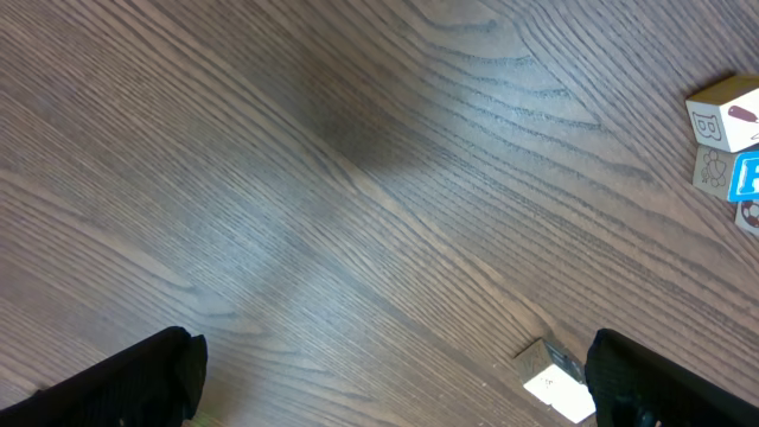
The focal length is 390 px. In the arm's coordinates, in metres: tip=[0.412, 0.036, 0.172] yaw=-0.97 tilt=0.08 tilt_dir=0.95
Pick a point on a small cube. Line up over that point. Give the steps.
Small cube: at (724, 107)
Spot straight below the gripper: (388, 167)
Gap right in the picture ≈ 0.182 m
Gap up in the picture ≈ 0.045 m
Picture right, in the arm's axes = (cos(yaw), sin(yaw)) = (cos(-0.97), sin(-0.97)) = (0.565, -0.825)
Picture up, in the arm's axes = (-sin(yaw), cos(yaw)) = (0.825, 0.565)
Move = gap right · picture right + gap up · picture up = 0.182 · (0.565, -0.825) + 0.045 · (0.825, 0.565) = (0.140, -0.125) m
Target = tip + move = (0.412, 0.036) + (0.140, -0.125) = (0.552, -0.089) m
Length of the move = √(0.140² + (-0.125)²) = 0.188 m
Lined up to begin with (within 0.02 m)? 0.188 ≥ 0.02, so no
